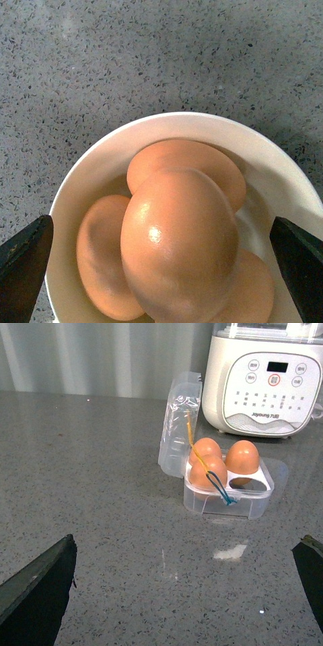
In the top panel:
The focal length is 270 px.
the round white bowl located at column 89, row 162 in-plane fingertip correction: 1 inch left, 0 inches up.
